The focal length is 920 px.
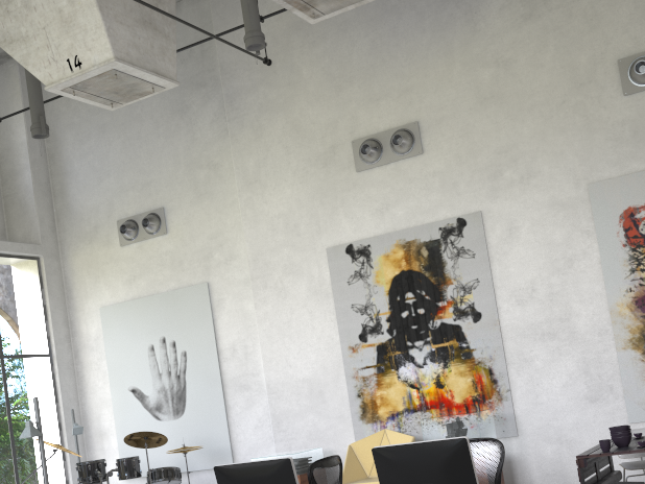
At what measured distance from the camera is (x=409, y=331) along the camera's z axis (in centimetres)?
1270

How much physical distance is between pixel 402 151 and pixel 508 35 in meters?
2.01

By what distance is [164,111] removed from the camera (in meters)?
15.6

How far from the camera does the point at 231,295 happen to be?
14706 mm

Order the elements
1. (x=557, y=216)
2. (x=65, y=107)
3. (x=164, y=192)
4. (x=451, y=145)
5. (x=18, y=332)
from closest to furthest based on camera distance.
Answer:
(x=557, y=216) < (x=451, y=145) < (x=164, y=192) < (x=65, y=107) < (x=18, y=332)

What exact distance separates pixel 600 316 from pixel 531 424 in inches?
64.2

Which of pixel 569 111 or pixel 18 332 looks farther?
pixel 18 332

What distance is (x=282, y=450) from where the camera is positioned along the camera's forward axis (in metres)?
13.5

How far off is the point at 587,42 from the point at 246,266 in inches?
235

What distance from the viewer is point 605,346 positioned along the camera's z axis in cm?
1148

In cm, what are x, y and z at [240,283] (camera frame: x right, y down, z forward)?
(-131, 66, 1464)

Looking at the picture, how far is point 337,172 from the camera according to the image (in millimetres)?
13470

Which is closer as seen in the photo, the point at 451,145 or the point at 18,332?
the point at 451,145

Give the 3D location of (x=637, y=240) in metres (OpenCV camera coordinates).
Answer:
(3.84, 0.00, 11.42)

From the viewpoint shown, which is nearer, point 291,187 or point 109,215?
point 291,187

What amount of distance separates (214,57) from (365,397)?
6.14 metres

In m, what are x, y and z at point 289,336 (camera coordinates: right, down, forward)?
(-0.49, 1.41, 13.62)

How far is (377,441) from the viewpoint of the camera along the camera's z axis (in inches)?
485

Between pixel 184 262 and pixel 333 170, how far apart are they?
129 inches

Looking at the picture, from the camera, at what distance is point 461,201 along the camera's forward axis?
1255 cm

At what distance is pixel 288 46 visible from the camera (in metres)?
14.0

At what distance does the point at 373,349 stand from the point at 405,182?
7.83ft

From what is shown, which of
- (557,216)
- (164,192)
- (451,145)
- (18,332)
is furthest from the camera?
(18,332)
